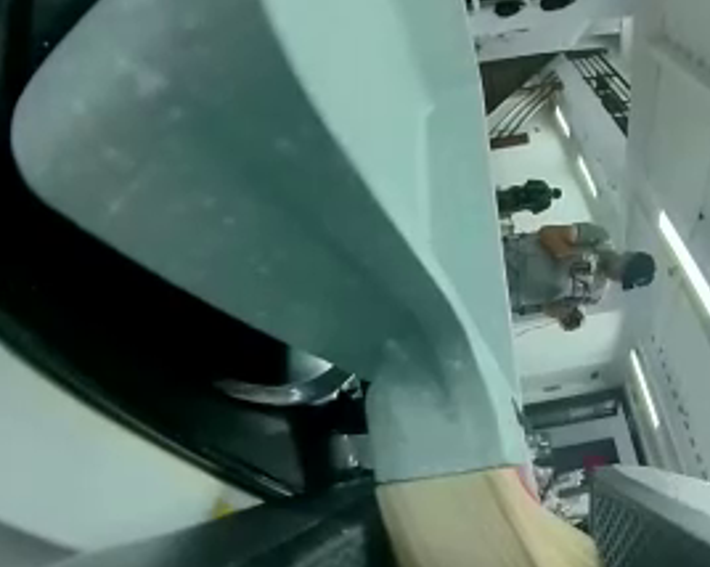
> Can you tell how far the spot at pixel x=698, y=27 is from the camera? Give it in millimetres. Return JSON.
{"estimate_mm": 2039}
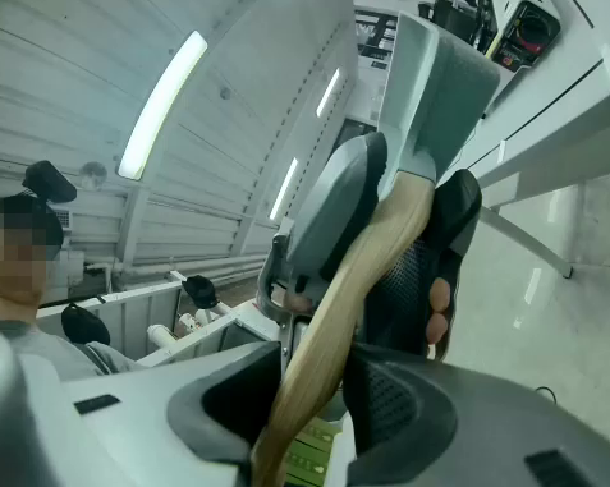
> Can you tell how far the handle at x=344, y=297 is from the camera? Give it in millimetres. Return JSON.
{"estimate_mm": 95}
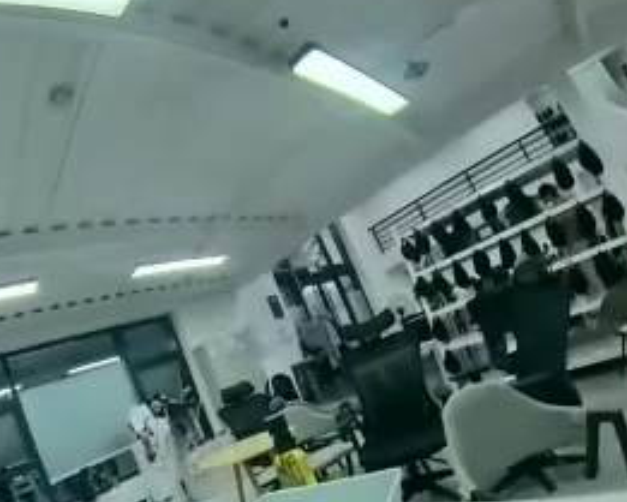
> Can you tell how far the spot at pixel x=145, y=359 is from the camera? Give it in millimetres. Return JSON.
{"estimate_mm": 3898}
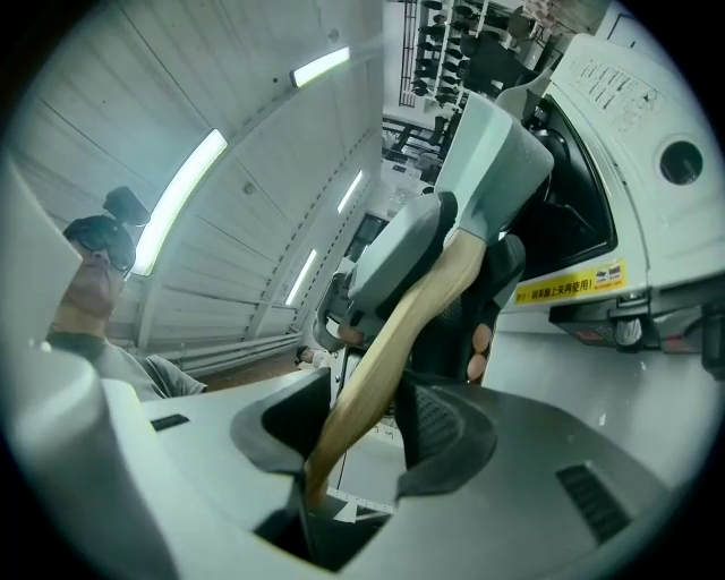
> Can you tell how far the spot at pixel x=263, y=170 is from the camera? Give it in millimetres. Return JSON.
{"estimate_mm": 1649}
